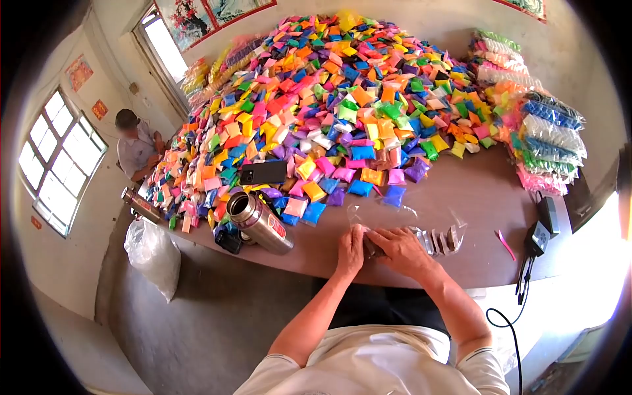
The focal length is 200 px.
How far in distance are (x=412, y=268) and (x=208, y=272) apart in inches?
55.28

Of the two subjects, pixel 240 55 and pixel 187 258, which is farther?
pixel 187 258

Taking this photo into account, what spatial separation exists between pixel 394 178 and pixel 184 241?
5.826 feet

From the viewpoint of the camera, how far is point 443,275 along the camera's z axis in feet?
1.040

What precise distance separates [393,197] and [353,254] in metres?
0.209

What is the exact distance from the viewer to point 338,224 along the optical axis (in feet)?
1.759

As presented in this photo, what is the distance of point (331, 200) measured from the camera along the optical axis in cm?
57.3

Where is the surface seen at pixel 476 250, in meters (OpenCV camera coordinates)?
(0.398, 0.150, 0.411)

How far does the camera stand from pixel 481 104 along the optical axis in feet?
1.913

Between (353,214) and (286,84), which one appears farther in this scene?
(286,84)

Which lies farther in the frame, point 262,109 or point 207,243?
point 262,109

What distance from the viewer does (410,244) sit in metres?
0.369

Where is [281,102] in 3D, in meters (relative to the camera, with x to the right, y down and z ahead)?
(-0.177, -0.366, 0.728)

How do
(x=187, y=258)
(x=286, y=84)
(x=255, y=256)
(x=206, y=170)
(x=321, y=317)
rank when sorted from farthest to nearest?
(x=187, y=258)
(x=286, y=84)
(x=206, y=170)
(x=255, y=256)
(x=321, y=317)

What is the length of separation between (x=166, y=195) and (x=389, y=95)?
104.6 centimetres

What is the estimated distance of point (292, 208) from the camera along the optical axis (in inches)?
22.00

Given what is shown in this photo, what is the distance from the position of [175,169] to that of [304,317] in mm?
881

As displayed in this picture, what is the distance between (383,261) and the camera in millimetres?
415

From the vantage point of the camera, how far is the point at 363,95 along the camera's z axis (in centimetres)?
61.4

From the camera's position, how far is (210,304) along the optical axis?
1.102 meters

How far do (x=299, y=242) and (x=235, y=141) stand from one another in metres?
0.429

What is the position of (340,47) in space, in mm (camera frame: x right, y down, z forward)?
(64, -636, 705)

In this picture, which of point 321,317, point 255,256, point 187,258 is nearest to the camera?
point 321,317
